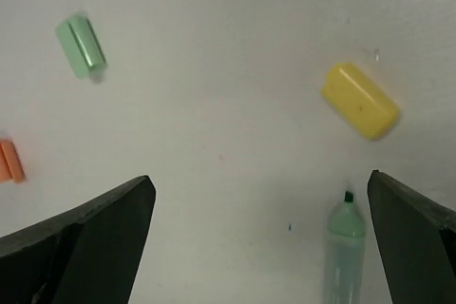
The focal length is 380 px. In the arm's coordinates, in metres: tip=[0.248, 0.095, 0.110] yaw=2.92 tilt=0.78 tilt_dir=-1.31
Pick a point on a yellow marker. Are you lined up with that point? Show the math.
Yellow marker: at (363, 104)
Spot straight below the gripper: (326, 137)
Offset right in the image: about 0.025 m
Offset up in the image: about 0.023 m
Image right, in the arm's axes = (cos(yaw), sin(yaw)) = (cos(2.92), sin(2.92)) = (-0.976, 0.220)
Image up, in the arm's axes = (-sin(yaw), cos(yaw)) = (-0.220, -0.976)
Move = offset right * image right + offset up * image up = 0.025 * (-0.976, 0.220) + 0.023 * (-0.220, -0.976) = (-0.029, -0.017) m
Goal = tip + move = (0.248, 0.095) + (-0.029, -0.017) = (0.219, 0.078) m
Length of the move = sqrt((-0.029)^2 + (-0.017)^2) = 0.034 m
Lined up (within 0.02 m)? 0.034 >= 0.02, so no
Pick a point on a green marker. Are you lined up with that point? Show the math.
Green marker: at (346, 227)
Spot straight below the gripper: (326, 137)
Offset right in the image: about 0.015 m
Offset up in the image: about -0.053 m
Image right, in the arm's axes = (cos(yaw), sin(yaw)) = (cos(2.92), sin(2.92)) = (-0.976, 0.220)
Image up, in the arm's axes = (-sin(yaw), cos(yaw)) = (-0.220, -0.976)
Move = offset right * image right + offset up * image up = 0.015 * (-0.976, 0.220) + (-0.053) * (-0.220, -0.976) = (-0.003, 0.055) m
Goal = tip + move = (0.248, 0.095) + (-0.003, 0.055) = (0.245, 0.150) m
Length of the move = sqrt((-0.003)^2 + 0.055^2) = 0.055 m
Lined up (within 0.02 m)? 0.055 >= 0.02, so no
